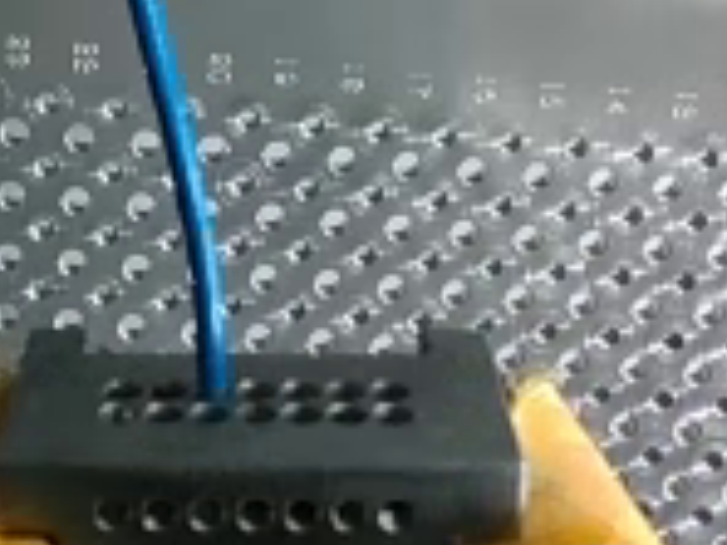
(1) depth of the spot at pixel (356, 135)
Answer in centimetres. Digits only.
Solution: 44.5
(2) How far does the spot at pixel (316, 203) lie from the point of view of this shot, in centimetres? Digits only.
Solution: 45.2
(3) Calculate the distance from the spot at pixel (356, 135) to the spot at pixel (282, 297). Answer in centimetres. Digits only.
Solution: 5.7
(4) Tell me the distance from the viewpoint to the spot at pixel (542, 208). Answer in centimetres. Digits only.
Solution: 45.9
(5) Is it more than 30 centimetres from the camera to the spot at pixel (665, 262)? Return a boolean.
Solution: True
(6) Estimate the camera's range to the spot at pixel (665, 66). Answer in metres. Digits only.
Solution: 0.448
